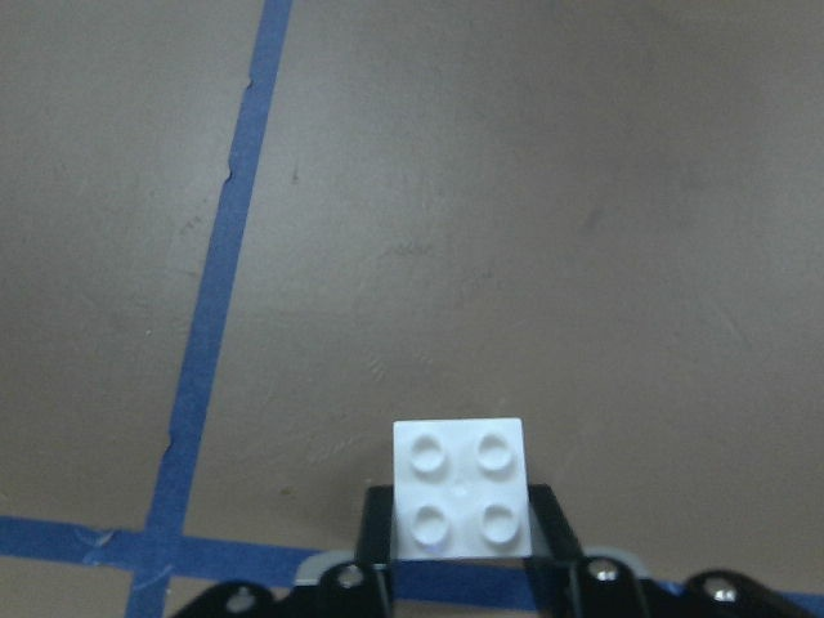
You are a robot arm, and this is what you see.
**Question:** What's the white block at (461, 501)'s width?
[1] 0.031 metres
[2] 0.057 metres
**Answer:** 1

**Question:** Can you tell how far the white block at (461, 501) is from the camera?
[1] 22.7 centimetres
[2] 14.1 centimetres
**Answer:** 2

